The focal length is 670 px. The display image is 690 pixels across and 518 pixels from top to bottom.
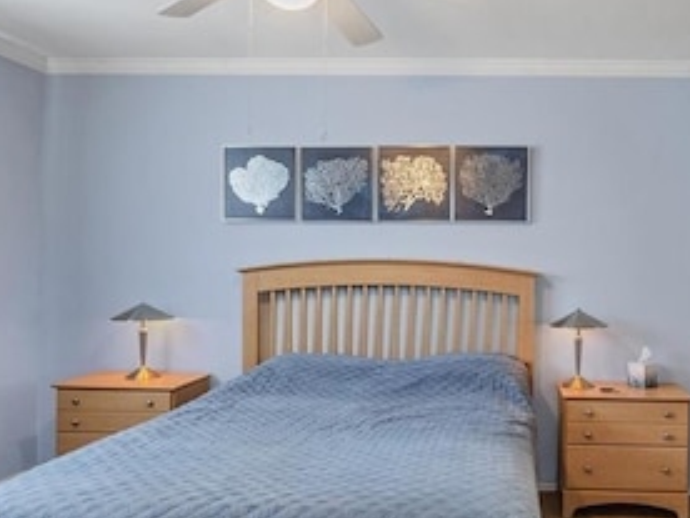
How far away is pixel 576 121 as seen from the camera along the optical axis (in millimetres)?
3726

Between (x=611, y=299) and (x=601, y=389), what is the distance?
55 cm

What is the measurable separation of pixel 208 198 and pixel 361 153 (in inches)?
37.8

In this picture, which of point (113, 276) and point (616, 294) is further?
point (113, 276)

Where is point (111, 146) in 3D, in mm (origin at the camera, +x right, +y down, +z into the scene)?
(-1328, -668, 4393)

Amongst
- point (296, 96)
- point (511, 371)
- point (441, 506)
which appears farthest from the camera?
point (296, 96)

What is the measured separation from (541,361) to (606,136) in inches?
54.1

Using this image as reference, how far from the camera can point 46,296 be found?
446 cm

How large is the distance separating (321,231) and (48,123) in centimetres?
175

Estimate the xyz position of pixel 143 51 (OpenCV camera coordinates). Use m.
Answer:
(-1.08, -1.18, 4.16)

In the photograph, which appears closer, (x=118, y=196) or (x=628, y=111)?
(x=628, y=111)

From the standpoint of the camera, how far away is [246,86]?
13.8ft

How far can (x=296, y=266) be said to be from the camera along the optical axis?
13.4 ft

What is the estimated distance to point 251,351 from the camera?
13.4 feet

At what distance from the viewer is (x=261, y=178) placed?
13.7ft

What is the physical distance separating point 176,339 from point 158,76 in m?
1.57

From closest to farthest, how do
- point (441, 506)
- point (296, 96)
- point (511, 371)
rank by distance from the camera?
1. point (441, 506)
2. point (511, 371)
3. point (296, 96)

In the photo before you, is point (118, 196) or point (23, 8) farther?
point (118, 196)

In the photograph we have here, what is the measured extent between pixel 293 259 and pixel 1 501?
226 centimetres

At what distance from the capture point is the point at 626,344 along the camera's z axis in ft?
12.0

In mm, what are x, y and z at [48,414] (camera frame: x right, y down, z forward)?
(-1679, 923, 4412)

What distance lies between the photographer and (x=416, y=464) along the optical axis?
2191 mm

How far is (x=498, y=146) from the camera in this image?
3823mm
